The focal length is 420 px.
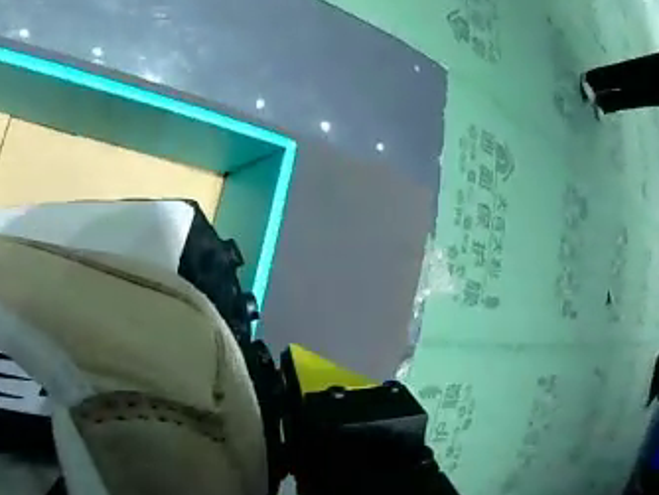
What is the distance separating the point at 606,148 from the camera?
2.605m

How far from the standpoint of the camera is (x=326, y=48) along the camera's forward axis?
1329 mm

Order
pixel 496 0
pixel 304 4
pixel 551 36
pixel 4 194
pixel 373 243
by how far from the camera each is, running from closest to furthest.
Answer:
1. pixel 4 194
2. pixel 373 243
3. pixel 304 4
4. pixel 496 0
5. pixel 551 36

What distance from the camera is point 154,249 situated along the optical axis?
0.108 m

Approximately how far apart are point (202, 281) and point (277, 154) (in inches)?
6.93

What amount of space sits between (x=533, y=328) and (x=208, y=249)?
7.377ft

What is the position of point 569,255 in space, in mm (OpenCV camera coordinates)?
(1438, 88, 2206)

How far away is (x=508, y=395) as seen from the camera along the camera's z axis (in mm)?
1927

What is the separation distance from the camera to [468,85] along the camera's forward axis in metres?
1.721

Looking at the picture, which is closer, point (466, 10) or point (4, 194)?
point (4, 194)

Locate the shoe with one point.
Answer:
(6,338)

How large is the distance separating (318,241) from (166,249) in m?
0.337

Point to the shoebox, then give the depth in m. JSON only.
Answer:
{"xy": [34, 79], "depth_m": 0.194}

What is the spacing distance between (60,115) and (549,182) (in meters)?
2.324

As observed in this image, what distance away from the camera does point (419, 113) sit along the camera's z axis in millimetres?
1547

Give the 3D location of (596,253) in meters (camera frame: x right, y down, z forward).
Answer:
(1.847, 0.099, 2.451)

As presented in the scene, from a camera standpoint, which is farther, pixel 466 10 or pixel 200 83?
pixel 466 10

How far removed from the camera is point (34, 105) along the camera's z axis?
242mm

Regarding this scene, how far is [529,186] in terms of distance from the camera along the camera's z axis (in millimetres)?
1960
